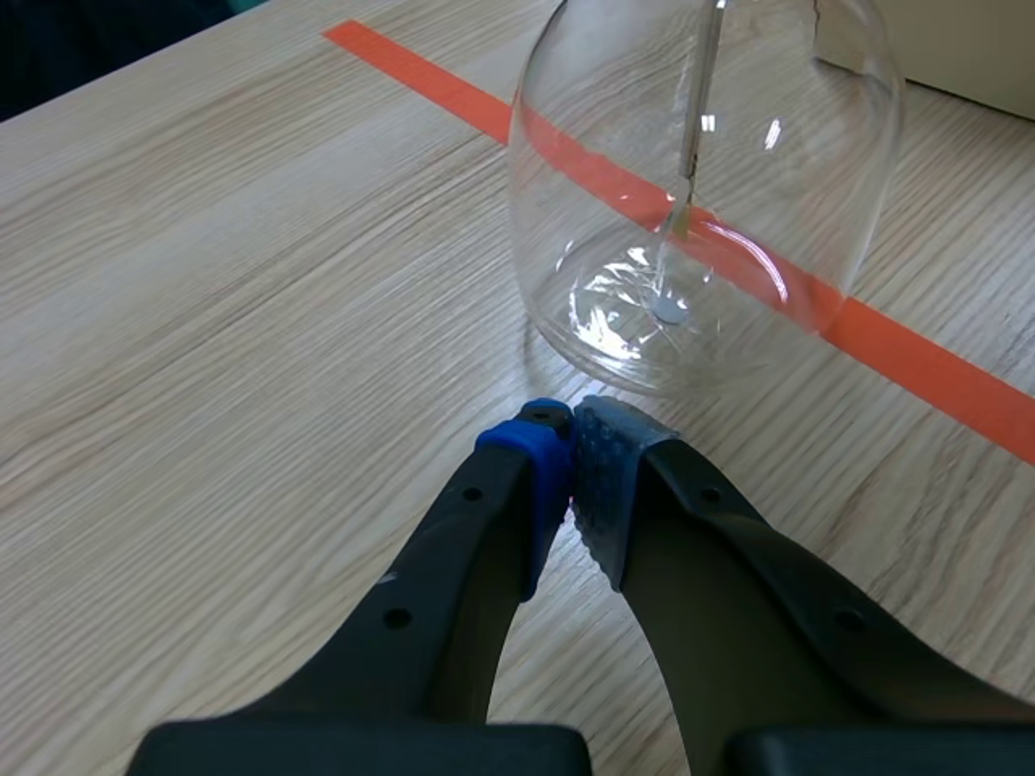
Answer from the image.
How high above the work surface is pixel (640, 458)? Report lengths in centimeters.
6.4
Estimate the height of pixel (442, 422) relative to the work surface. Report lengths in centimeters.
0.0
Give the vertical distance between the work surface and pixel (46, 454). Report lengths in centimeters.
0.0
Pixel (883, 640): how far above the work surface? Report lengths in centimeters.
8.4
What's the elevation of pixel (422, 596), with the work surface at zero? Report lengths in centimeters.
8.6
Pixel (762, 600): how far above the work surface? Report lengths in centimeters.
8.0
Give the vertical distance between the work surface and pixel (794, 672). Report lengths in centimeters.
8.1
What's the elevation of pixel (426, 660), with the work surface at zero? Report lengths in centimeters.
9.1
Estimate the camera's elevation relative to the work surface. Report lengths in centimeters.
15.5
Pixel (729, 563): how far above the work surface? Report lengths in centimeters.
7.6
